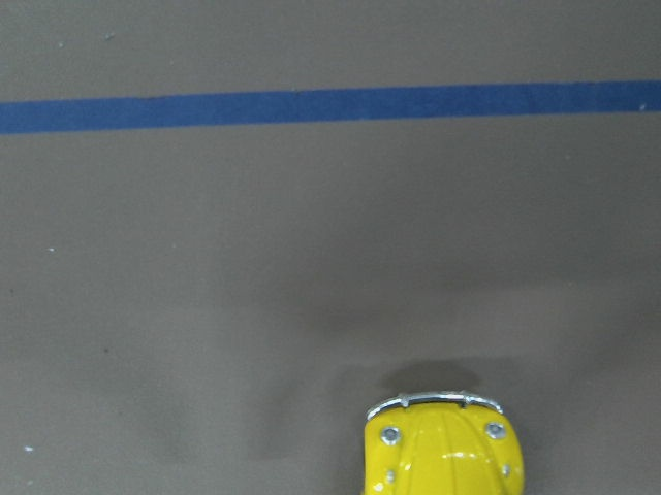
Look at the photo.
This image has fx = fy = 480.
**Question:** What's the 3D distance the spot at column 341, row 446 to the spot at column 560, row 476 (mm)? Return JSON.
**Answer:** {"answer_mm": 78}

**Question:** The spot at column 253, row 138 — depth (mm)? Return JSON.
**Answer:** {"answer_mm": 156}

**Question:** Could you tell me how far apart the spot at column 297, row 302 and the spot at column 253, row 138 really are (mm)? Return JSON.
**Answer:** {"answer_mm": 56}

**Question:** 66 mm: is the spot at column 634, row 307 farther than that from the camera? Return JSON.
**Answer:** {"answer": true}

**Question:** Looking at this photo, what's the depth of the spot at column 466, row 238 (mm)? Return JSON.
**Answer:** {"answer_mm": 161}

**Question:** distance the spot at column 466, row 238 and the spot at column 634, row 307
Answer in mm. Return JSON.
**Answer:** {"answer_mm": 64}

